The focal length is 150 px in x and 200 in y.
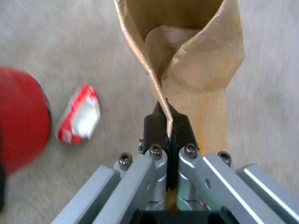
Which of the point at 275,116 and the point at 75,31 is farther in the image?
the point at 75,31

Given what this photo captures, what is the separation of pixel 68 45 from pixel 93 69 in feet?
0.516

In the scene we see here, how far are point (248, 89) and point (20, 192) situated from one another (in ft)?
2.506

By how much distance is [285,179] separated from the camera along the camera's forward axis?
1.392 ft

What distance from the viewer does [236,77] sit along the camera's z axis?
536 mm

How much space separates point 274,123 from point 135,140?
17.38 inches

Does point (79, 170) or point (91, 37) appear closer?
point (79, 170)

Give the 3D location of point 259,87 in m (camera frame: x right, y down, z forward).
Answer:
(0.379, -0.062, 0.522)

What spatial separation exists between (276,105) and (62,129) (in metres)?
0.696

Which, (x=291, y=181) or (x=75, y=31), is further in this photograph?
(x=75, y=31)

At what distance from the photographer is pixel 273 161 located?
1.448ft

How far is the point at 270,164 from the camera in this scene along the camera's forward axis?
1.440 feet

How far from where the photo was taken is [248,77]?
1.760ft

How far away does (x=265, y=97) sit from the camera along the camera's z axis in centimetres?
50.9

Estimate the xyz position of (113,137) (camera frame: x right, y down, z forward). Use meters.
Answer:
(-0.117, 0.065, 0.489)

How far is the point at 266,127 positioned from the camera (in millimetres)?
476

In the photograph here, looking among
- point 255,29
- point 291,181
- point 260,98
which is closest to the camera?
point 291,181

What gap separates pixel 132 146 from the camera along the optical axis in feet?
1.562

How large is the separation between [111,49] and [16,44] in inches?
16.32

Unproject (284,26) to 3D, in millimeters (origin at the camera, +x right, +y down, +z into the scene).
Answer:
(536, -252, 603)

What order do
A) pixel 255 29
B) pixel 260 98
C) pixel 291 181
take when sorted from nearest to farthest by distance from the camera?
pixel 291 181, pixel 260 98, pixel 255 29

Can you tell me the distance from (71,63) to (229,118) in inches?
23.63

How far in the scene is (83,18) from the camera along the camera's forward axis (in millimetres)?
675
